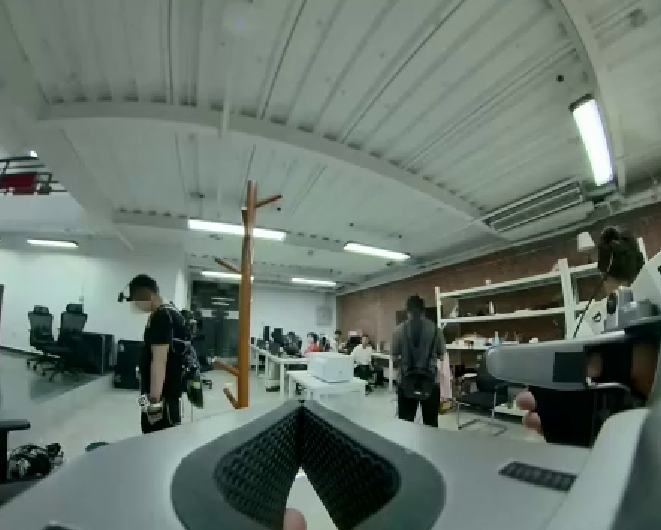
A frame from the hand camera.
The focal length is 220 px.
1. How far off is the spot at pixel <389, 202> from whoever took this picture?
303 cm or so.
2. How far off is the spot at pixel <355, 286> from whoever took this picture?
617 cm or so.
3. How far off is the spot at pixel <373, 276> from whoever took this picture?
601 cm or so.
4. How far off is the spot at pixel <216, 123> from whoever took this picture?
146 cm or so.
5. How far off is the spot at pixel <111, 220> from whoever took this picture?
242 cm or so.
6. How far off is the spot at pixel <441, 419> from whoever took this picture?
262 cm or so.
